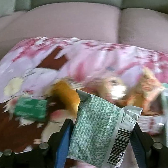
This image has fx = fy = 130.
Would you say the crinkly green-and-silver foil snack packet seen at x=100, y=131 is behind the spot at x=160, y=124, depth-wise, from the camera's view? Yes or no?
no
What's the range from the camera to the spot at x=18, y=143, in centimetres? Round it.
about 21 centimetres
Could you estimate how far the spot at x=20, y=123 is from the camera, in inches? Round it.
about 10 inches
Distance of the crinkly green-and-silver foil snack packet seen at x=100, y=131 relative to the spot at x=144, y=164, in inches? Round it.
about 2 inches
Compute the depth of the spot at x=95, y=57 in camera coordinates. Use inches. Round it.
about 14 inches
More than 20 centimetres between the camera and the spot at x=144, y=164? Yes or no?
no
